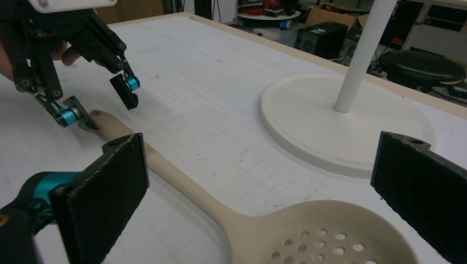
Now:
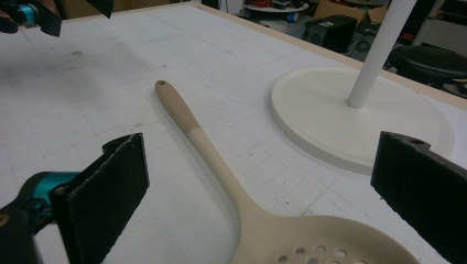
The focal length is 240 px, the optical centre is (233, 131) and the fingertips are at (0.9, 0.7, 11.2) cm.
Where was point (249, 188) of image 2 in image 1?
[240, 193]
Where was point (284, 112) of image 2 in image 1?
[273, 118]
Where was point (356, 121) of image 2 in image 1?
[343, 125]
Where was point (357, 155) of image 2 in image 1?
[344, 158]
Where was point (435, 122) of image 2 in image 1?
[418, 124]
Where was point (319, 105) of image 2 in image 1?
[308, 110]
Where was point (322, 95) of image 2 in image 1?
[310, 101]
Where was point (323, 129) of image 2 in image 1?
[311, 134]
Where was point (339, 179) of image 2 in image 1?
[327, 182]
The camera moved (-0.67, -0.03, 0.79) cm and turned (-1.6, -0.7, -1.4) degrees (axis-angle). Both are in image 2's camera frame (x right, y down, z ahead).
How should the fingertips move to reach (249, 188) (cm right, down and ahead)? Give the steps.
Same point in image 1: (240, 193)
Lens distortion: small
With the camera's turn undone = (240, 193) rotated by (1.6, 0.7, 1.4) degrees = (241, 186)
Disparity in x = 241 - 249 = -8 px, too small to triangulate
Estimated depth ≈ 20.5 cm
Right of the camera = (x - centre x) × depth / focal length = (249 - 233) × 20.5 / 240 = 1.4 cm
Down from the camera = (y - centre y) × depth / focal length = (188 - 131) × 20.5 / 240 = 4.9 cm
From the fingertips = (right, down, depth) - fingertips = (1.4, 4.9, 20.5) - (0.9, 0.7, 11.2) = (0.5, 4.2, 9.3) cm
If I closed now, would that point be between the fingertips? no
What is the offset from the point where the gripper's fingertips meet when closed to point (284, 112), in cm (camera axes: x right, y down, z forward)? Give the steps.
Same point in image 1: (273, 118)
Lens distortion: small
With the camera's turn undone = (273, 118) rotated by (1.6, 0.7, 1.4) degrees = (276, 112)
Disparity in x = 276 - 284 = -8 px, too small to triangulate
Estimated depth ≈ 27.1 cm
Right of the camera = (x - centre x) × depth / focal length = (284 - 233) × 27.1 / 240 = 5.8 cm
Down from the camera = (y - centre y) × depth / focal length = (112 - 131) × 27.1 / 240 = -2.1 cm
From the fingertips = (right, down, depth) - fingertips = (5.8, -2.1, 27.1) - (0.9, 0.7, 11.2) = (4.9, -2.8, 15.9) cm
If I closed now, would that point be between the fingertips? no
